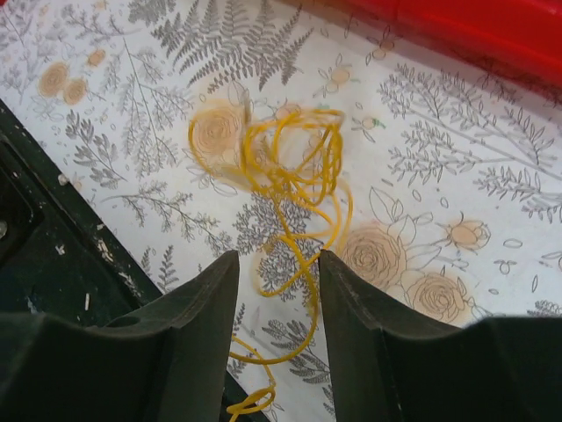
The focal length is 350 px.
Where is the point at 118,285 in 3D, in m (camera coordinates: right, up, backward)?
(-0.126, -0.055, -0.267)

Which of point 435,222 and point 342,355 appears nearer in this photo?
point 342,355

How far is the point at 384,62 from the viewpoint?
9.07 inches

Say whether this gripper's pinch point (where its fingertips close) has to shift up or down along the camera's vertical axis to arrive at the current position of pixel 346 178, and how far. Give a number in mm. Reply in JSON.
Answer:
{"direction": "up", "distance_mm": 42}

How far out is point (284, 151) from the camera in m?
0.238

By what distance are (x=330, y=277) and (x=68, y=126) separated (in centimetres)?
31.7

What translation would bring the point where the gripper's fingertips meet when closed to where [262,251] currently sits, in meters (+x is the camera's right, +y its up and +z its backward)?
(-0.011, -0.004, -0.076)

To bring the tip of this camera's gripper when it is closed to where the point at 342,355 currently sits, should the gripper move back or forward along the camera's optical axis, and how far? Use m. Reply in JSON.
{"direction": "back", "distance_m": 0.056}

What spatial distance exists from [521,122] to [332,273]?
161 millimetres

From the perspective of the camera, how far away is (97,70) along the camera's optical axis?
1.076 ft

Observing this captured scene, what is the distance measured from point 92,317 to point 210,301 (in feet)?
0.717

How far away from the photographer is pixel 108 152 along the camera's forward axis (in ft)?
0.965

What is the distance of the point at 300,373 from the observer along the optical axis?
0.198 metres

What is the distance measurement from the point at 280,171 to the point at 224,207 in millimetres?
47

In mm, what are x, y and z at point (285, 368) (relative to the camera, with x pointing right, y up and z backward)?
(3, -90, -201)

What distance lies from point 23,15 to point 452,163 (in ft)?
1.610

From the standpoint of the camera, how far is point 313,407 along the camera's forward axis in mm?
191

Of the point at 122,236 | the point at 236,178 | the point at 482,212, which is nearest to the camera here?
the point at 482,212

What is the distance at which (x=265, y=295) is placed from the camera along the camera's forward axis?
0.710ft

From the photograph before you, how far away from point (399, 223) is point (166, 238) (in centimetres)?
16.2

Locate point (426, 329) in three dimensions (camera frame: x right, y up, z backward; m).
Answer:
(0.029, -0.023, -0.068)

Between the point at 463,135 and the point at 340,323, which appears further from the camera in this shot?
the point at 463,135

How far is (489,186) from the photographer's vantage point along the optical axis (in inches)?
7.48

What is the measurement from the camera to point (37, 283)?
11.29 inches

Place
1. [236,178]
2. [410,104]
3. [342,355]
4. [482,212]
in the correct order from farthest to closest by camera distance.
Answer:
[236,178], [410,104], [482,212], [342,355]

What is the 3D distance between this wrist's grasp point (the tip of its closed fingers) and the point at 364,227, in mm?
78

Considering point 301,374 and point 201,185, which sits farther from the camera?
point 201,185
